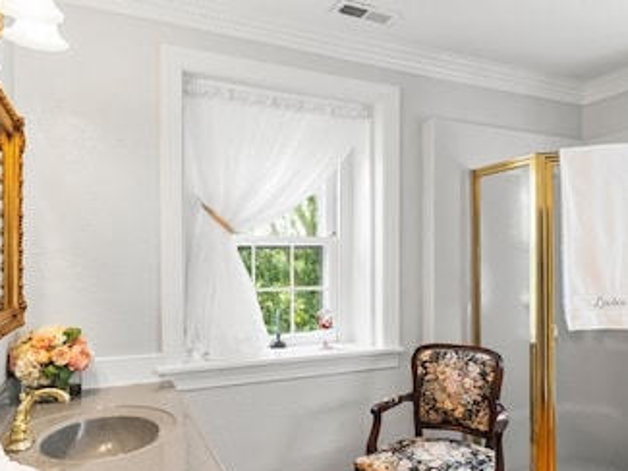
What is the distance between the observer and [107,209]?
229 centimetres

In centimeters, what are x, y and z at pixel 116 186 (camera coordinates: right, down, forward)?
(-78, -18, 231)

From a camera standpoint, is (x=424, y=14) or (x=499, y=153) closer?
(x=424, y=14)

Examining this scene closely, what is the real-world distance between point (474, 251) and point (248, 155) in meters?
1.25

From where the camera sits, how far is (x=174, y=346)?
7.63 ft

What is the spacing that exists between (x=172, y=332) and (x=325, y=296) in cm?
83

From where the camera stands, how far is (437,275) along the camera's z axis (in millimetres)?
2762

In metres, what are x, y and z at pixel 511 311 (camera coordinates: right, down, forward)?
(0.99, 0.38, 2.59)

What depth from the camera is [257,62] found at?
2556mm

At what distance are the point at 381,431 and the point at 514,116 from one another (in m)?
1.91

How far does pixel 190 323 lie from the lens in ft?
8.20

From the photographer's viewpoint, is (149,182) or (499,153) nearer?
(149,182)

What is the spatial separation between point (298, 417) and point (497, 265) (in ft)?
4.09

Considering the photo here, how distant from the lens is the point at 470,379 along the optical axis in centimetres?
240

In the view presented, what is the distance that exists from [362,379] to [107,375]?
1.15 m

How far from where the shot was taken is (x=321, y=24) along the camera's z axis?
2589 millimetres

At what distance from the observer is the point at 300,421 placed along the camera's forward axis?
250 cm

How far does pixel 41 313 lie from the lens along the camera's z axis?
2170 millimetres

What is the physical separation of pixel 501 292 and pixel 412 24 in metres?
1.35

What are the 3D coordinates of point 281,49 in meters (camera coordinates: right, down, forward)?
(-0.13, -0.84, 2.62)
